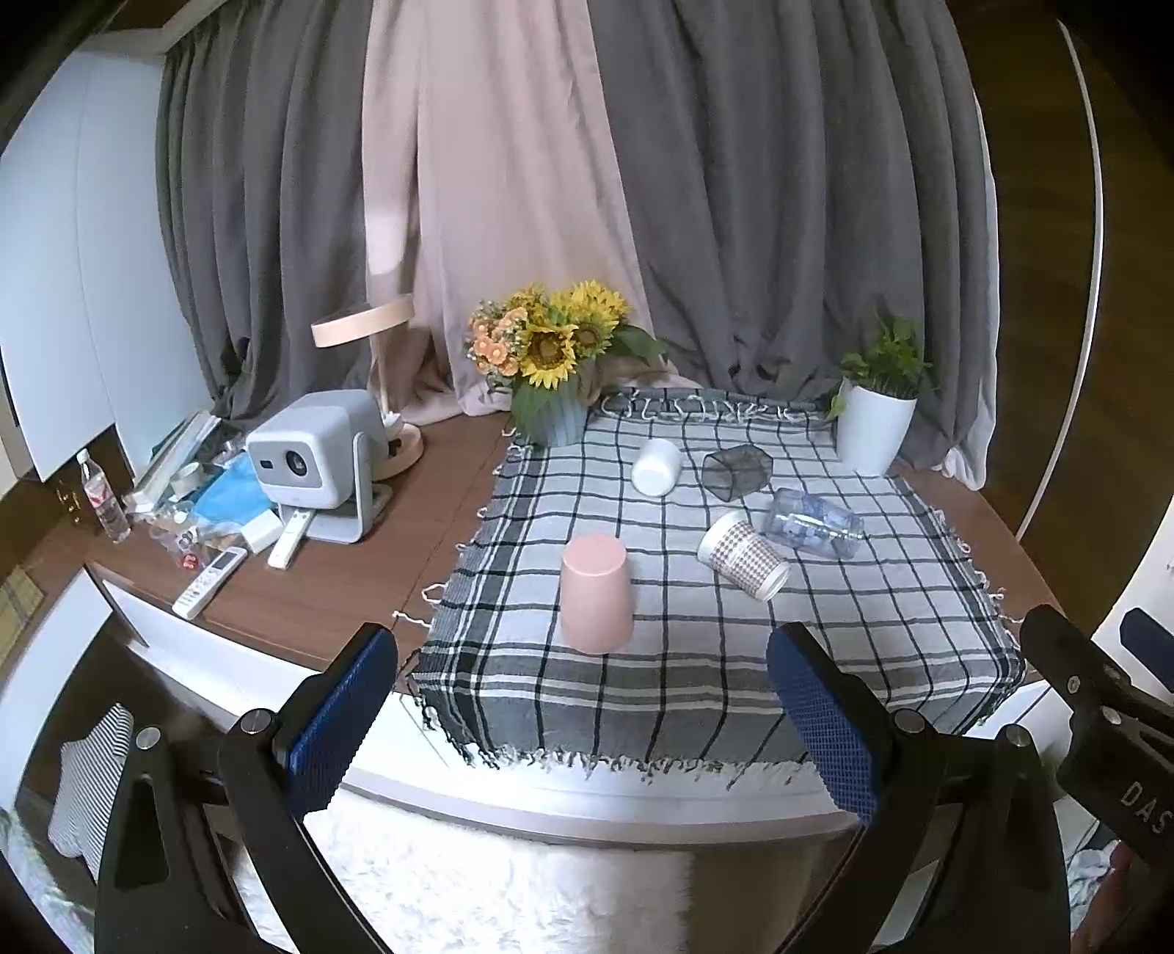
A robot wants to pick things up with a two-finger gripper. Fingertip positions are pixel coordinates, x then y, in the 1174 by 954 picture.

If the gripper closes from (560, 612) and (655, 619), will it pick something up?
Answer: No

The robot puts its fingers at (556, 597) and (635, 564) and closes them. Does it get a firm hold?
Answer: Yes

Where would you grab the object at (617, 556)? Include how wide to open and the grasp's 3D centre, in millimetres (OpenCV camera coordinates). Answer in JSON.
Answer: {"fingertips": [[552, 583], [641, 579]], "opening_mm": 82, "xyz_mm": [13, 76, 408]}

